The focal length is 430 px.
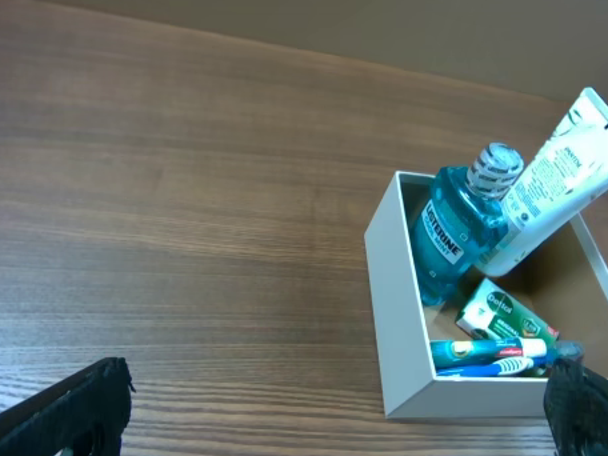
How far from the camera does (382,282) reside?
38.9 cm

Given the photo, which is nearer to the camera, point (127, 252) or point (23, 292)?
point (23, 292)

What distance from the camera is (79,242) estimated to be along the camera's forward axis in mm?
402

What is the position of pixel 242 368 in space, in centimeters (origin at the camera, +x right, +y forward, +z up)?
(-5.0, 35.9, -11.5)

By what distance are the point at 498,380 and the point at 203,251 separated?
0.903 feet

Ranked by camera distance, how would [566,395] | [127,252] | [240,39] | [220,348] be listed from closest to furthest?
1. [566,395]
2. [220,348]
3. [127,252]
4. [240,39]

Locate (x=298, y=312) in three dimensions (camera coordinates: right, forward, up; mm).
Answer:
(-5, 396, -77)

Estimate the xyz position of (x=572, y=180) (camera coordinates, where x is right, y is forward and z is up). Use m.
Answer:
(0.210, 0.321, 0.037)

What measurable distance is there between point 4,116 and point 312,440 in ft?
1.468

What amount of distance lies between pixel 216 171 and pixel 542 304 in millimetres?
374

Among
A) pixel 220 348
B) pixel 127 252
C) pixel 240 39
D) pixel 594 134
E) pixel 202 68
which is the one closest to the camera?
pixel 594 134

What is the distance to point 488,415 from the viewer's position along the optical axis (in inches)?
14.10

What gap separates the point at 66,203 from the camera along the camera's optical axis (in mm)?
425

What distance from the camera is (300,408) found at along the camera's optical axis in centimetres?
34.7

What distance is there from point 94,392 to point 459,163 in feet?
1.796

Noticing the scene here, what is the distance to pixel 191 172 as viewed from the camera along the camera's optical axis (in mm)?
472

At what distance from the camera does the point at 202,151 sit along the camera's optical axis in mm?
494

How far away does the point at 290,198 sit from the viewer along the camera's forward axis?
18.71 inches

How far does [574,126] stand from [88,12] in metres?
0.619

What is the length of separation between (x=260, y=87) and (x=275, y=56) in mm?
79

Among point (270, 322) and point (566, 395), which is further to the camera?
point (270, 322)

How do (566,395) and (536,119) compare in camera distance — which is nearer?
(566,395)

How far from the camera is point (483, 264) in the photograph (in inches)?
16.21
